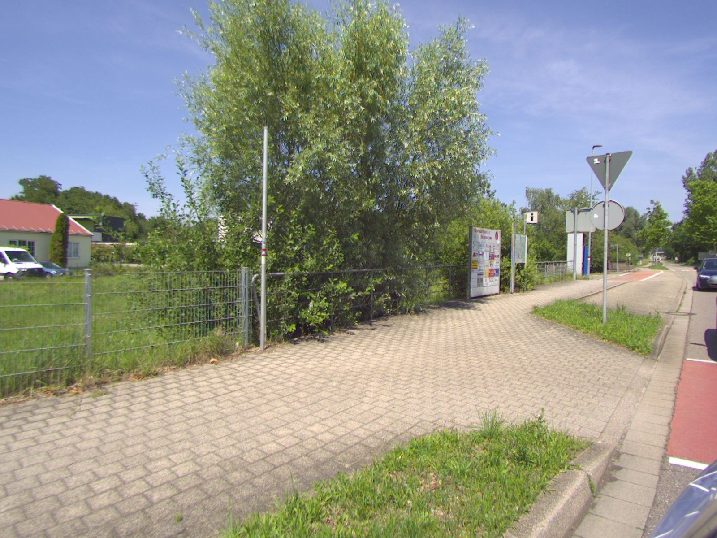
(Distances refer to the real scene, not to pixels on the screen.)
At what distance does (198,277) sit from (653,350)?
7.26 metres

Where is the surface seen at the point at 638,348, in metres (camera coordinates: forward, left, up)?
(7.34, -4.52, -1.23)

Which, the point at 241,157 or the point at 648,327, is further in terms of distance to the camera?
the point at 648,327

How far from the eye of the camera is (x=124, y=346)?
8737 mm

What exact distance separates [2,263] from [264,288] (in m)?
29.1

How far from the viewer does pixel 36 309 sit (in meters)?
16.3

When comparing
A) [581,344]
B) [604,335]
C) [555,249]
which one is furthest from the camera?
[555,249]

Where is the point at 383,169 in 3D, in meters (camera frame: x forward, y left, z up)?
(9.14, -0.50, 1.96)

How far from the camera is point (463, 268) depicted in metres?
15.5

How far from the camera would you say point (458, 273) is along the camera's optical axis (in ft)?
44.2

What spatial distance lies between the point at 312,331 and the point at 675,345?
20.6 ft

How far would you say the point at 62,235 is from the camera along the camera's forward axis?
4230 cm

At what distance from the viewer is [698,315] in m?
11.8

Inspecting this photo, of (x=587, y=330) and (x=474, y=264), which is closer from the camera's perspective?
(x=587, y=330)

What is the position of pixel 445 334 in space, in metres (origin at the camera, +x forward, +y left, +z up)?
(7.82, -1.51, -1.10)

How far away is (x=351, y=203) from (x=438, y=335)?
2.89 m

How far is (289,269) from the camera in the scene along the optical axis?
6982 millimetres

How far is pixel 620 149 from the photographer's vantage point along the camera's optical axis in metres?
8.83

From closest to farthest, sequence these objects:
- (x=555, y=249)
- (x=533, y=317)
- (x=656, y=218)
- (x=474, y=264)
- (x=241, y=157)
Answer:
(x=241, y=157), (x=533, y=317), (x=474, y=264), (x=555, y=249), (x=656, y=218)

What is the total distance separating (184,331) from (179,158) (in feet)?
7.98

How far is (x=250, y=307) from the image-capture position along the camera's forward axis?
273 inches

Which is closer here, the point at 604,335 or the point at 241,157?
the point at 241,157

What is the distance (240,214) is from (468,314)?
5.54m
